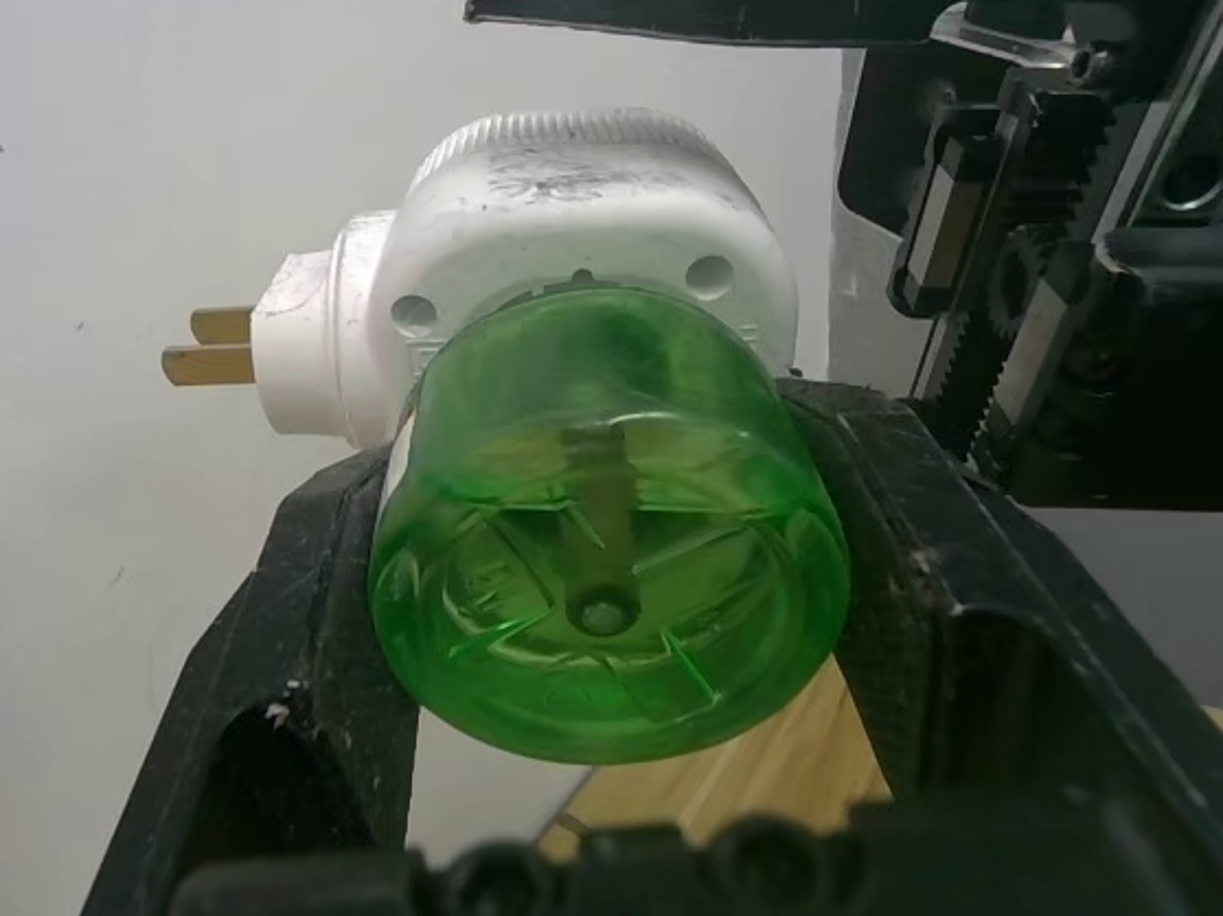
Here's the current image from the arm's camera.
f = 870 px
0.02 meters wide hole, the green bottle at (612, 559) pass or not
no
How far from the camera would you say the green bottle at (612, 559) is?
Depth: 7.4 centimeters.
